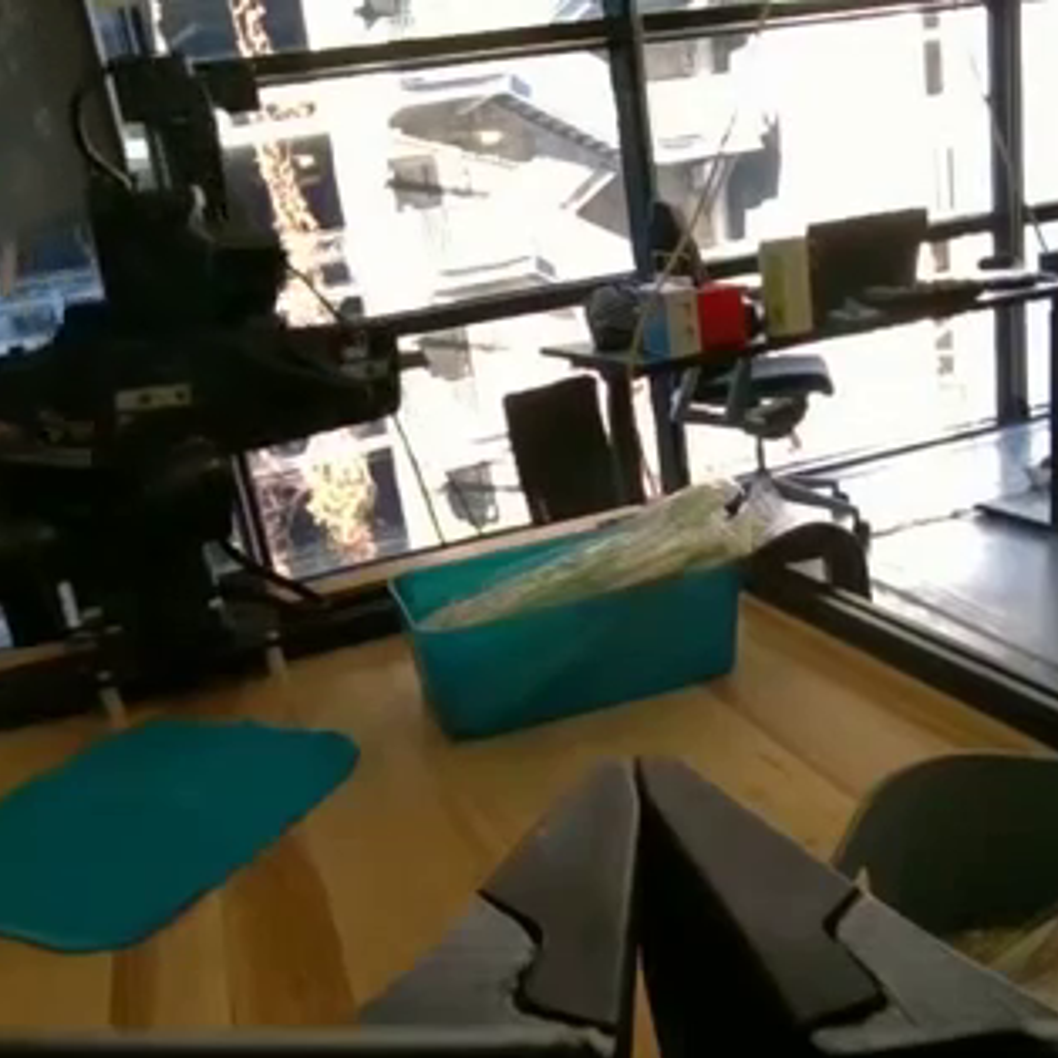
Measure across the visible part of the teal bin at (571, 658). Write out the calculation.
Real span: about 17.9 cm
Edge pixels: (414, 663), (738, 582)
Apparent span = sqrt((738 - 414)^2 + (663 - 582)^2) = 334 px
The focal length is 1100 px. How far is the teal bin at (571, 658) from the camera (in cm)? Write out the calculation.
Distance = focal length * real span / apparent span = 1100 * 17.9 / 334 = 59.0 cm
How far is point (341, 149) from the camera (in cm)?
345.4
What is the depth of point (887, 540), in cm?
356.7
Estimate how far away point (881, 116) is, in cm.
396.7
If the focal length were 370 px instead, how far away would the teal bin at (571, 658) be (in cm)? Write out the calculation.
Distance = focal length * real span / apparent span = 370 * 17.9 / 334 = 19.8 cm
